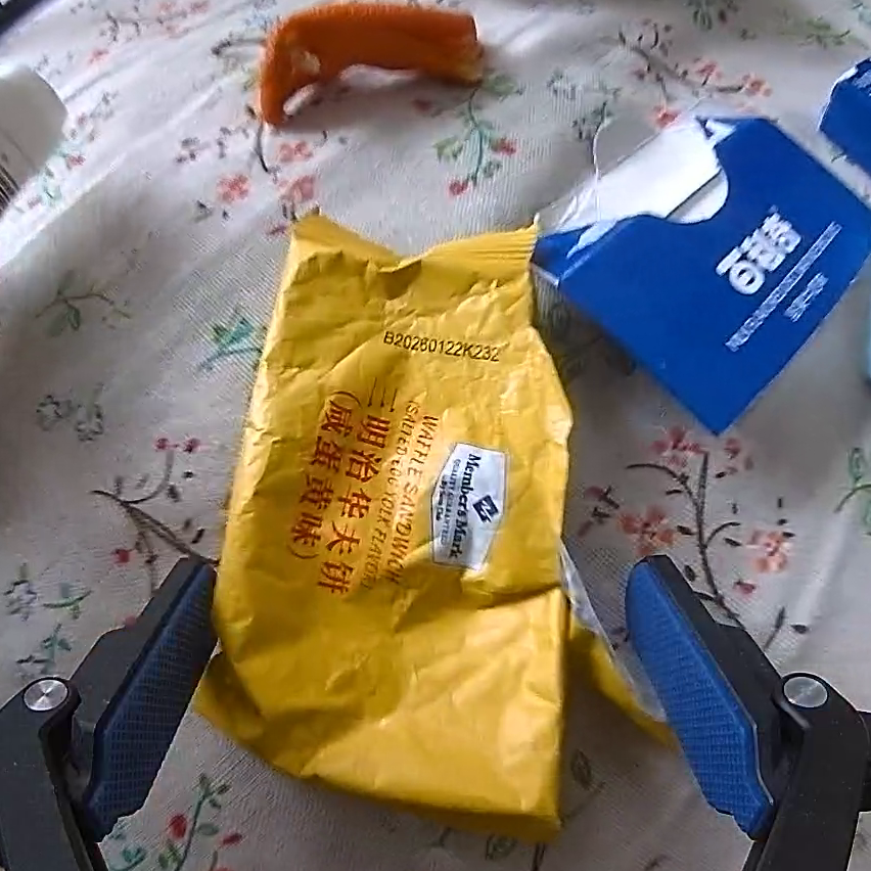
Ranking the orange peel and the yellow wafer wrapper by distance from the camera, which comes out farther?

The orange peel

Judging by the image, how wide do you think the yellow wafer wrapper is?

6.0 cm

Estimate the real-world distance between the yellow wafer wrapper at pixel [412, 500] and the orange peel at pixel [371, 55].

12.6 cm

